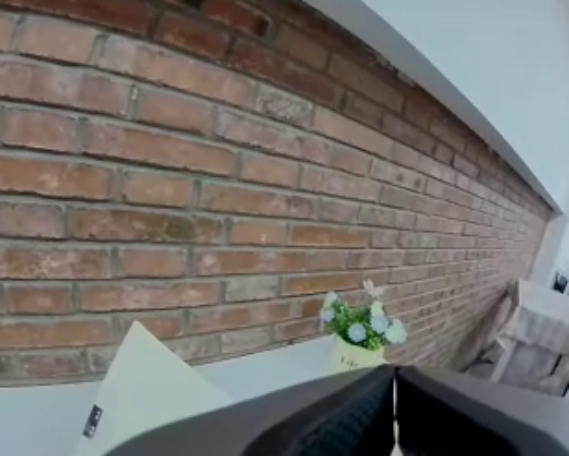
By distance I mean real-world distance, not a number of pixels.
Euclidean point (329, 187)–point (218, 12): 39 centimetres
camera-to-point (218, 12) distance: 40 centimetres
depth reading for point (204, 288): 53 centimetres
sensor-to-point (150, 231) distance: 46 centimetres
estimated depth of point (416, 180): 73 centimetres
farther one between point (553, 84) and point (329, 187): Point (553, 84)
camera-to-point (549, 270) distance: 193 centimetres
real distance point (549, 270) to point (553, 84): 216 centimetres
